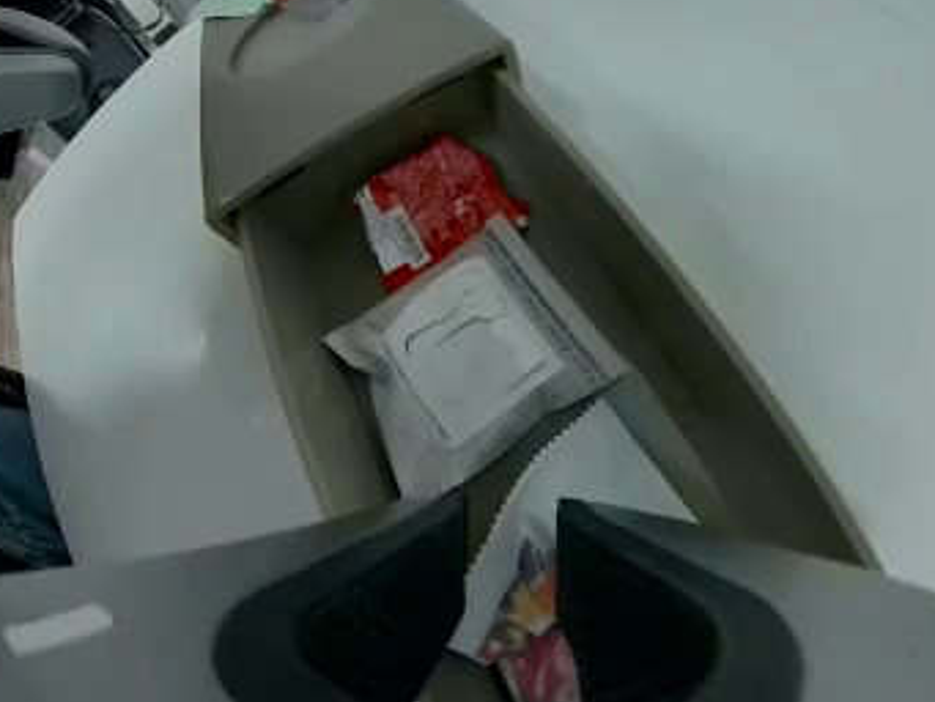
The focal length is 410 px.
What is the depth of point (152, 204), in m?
0.233
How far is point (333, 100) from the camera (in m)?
0.127
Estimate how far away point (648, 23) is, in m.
0.220
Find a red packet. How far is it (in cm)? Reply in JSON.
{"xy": [434, 198], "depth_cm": 15.8}
